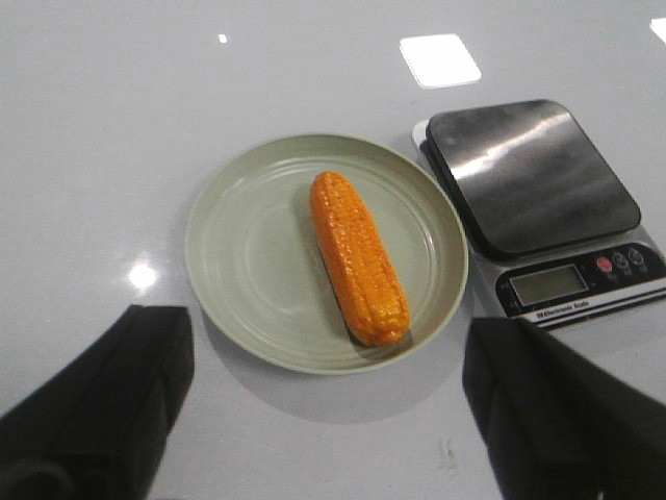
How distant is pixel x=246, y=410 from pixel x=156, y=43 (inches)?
Around 14.2 inches
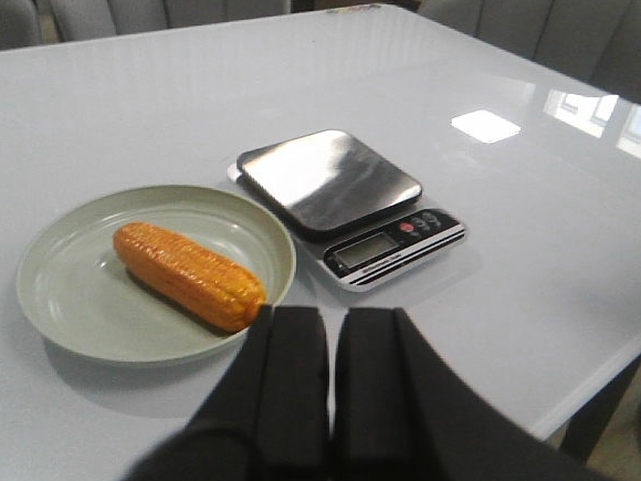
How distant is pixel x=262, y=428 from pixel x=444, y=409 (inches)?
Around 1.0 inches
